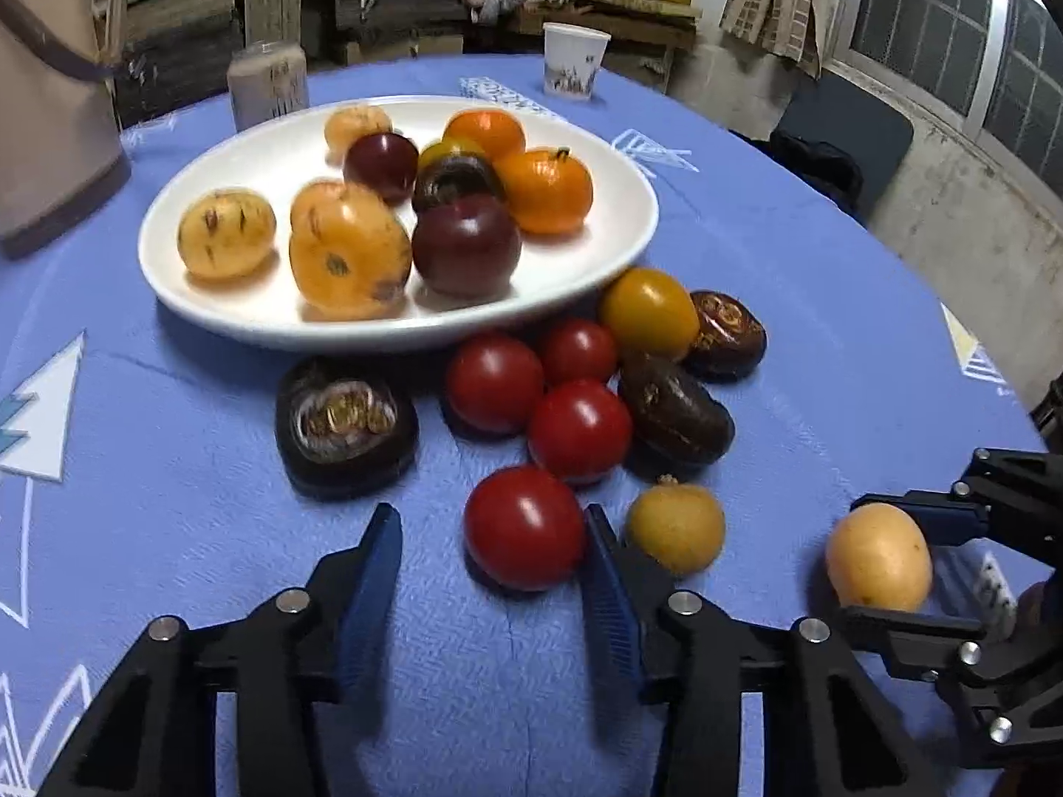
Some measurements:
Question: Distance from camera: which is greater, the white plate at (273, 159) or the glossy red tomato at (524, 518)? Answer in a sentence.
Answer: For the white plate at (273, 159) versus the glossy red tomato at (524, 518), the deeper object is the white plate.

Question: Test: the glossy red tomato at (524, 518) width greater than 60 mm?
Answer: no

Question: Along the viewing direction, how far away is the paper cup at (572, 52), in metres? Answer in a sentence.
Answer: The z-distance from the camera to the paper cup at (572, 52) is 0.361 m.

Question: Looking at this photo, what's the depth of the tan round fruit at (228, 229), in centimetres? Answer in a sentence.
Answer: The tan round fruit at (228, 229) lies at roughly 14.5 cm from the camera.

